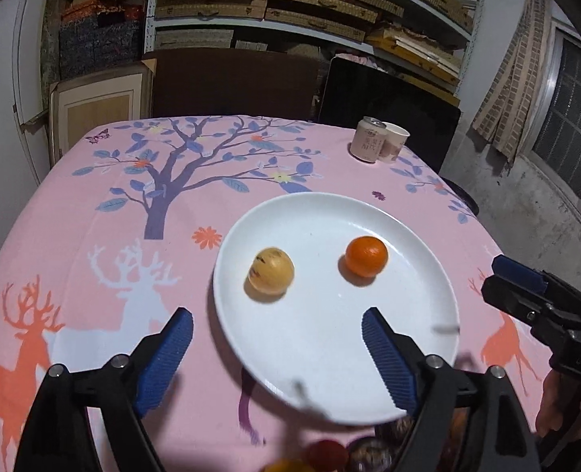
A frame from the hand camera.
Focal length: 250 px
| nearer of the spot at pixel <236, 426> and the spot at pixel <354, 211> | spot at pixel <236, 426> |
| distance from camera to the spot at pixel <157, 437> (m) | 0.114 |
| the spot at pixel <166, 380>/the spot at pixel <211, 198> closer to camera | spot at pixel <166, 380> |
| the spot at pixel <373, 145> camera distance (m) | 0.481 |
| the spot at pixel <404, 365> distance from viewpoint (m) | 0.071 |
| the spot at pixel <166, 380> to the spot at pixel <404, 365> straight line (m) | 0.089 |
